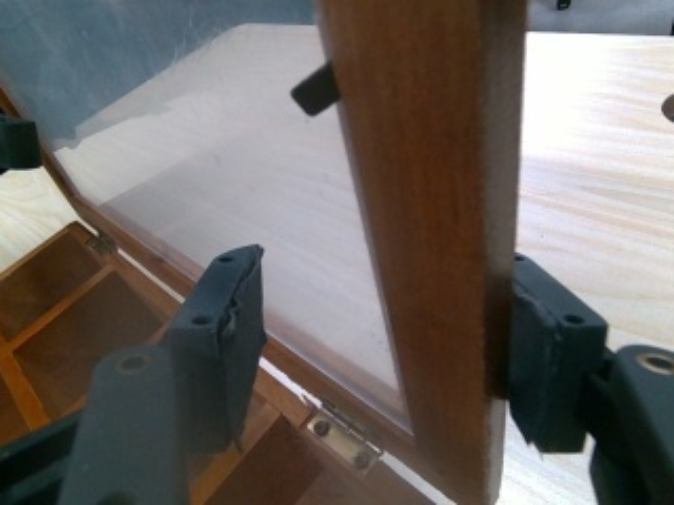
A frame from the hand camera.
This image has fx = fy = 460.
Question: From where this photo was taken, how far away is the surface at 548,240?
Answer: 0.231 metres

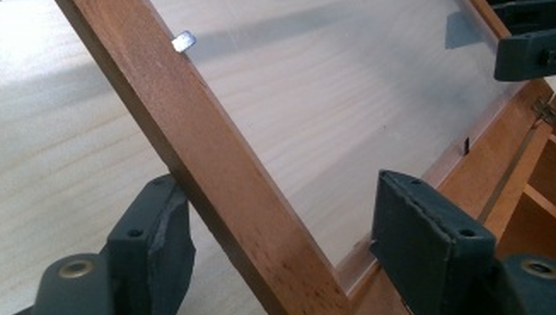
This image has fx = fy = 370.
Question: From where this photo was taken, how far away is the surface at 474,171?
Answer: 0.171 metres

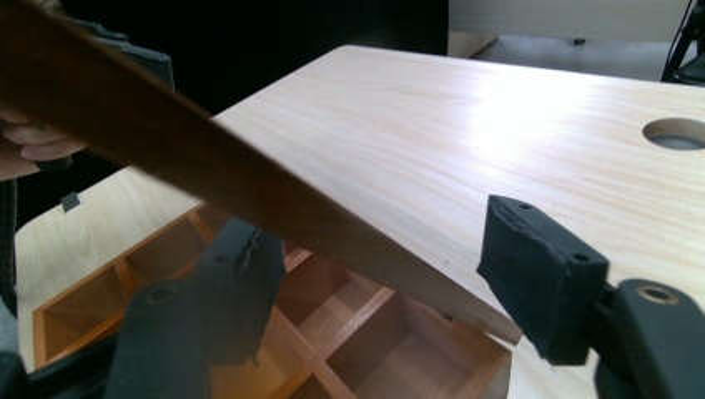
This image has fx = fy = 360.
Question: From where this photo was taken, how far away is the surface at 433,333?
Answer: 0.205 metres

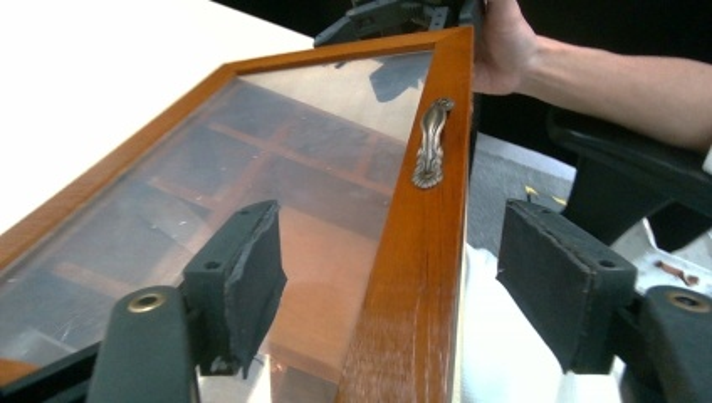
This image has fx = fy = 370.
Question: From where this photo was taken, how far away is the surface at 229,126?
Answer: 0.237 metres

